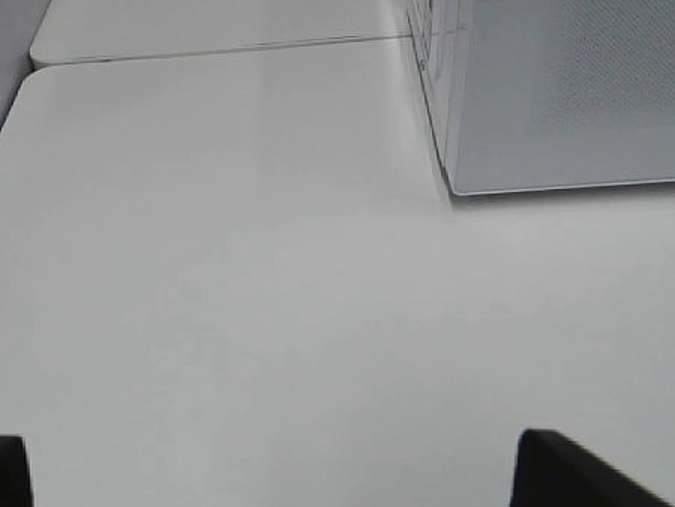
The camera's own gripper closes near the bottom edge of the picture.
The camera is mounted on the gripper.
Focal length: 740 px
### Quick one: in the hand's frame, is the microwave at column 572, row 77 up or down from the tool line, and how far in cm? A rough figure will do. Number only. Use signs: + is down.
-4

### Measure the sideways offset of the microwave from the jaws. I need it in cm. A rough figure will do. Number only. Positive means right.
18

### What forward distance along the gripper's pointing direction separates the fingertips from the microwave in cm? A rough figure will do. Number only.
34

